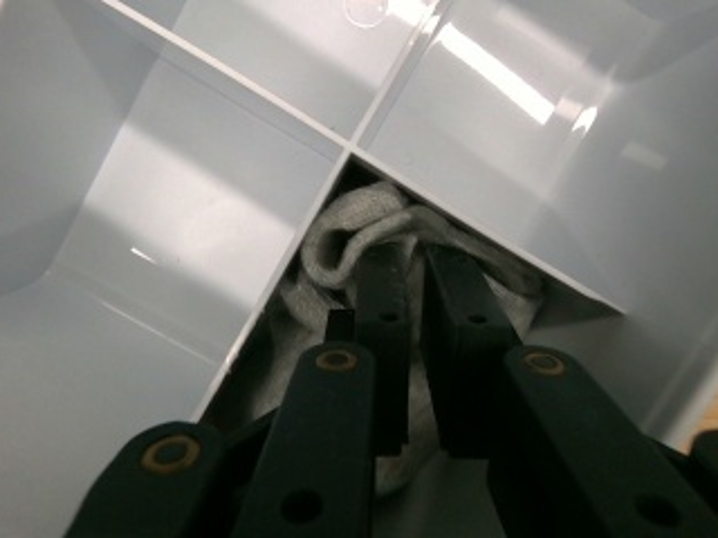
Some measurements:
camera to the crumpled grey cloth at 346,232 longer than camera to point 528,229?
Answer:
No
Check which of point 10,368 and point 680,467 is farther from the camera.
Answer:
Point 10,368
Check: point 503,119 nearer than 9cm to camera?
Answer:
No
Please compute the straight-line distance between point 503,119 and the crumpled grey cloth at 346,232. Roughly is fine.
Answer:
7cm
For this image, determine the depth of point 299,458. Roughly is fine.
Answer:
5cm
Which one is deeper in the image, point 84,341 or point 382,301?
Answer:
Point 84,341
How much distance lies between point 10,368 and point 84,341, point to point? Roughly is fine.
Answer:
2cm
